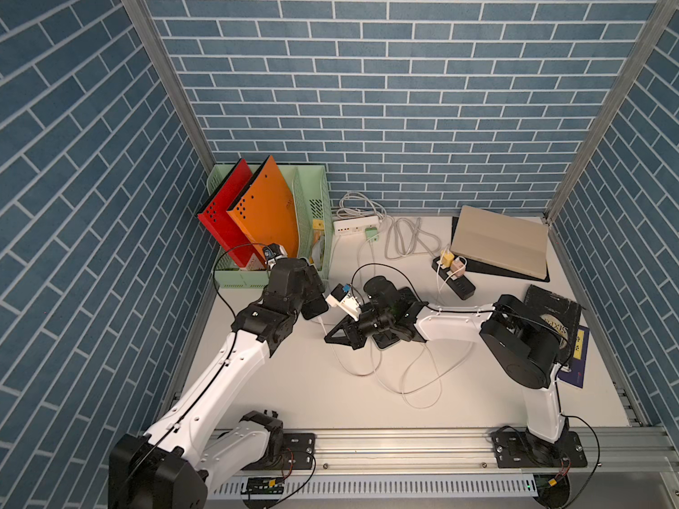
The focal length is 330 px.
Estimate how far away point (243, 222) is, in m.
0.842
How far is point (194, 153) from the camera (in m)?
1.022
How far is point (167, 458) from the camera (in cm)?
38.5
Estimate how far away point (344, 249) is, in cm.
113.1
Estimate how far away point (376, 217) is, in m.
1.168
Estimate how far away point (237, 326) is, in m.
0.539
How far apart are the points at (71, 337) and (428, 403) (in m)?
0.746
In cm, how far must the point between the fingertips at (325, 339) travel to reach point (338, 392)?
14.0
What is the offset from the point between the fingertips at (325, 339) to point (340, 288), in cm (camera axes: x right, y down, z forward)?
4.3, -13.1, -3.3
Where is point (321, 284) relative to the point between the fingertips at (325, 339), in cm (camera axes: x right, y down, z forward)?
0.6, -14.4, -7.6
